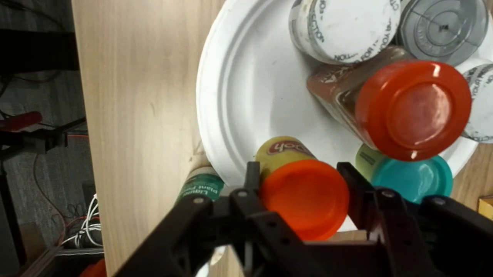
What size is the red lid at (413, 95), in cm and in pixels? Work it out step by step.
True size ≈ 4.3 cm
Opposite edges: (413, 60), (413, 160)
Apparent size = 160 - 60 = 100 px
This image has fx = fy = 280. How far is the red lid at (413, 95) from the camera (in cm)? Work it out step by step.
Depth = focal length * true size / apparent size = 280 * 4.3 / 100 = 12.0 cm
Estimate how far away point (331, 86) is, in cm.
15.8
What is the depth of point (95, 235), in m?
1.52
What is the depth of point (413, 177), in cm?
18.4
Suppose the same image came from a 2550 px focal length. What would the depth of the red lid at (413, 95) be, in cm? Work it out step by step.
Depth = focal length * true size / apparent size = 2550 * 4.3 / 100 = 109.7 cm
